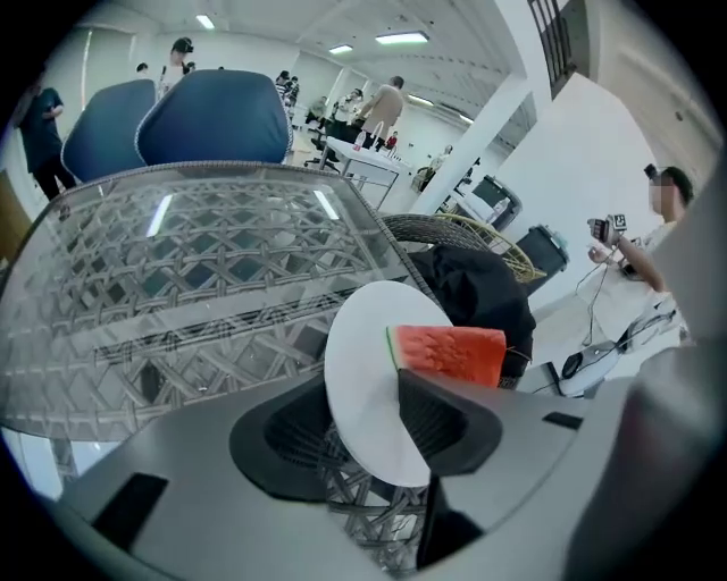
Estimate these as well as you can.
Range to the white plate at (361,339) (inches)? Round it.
4 inches.
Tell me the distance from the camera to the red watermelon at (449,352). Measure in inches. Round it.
4 inches.
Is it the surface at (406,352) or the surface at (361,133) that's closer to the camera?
The surface at (406,352).
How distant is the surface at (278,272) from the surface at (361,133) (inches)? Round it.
63 inches.
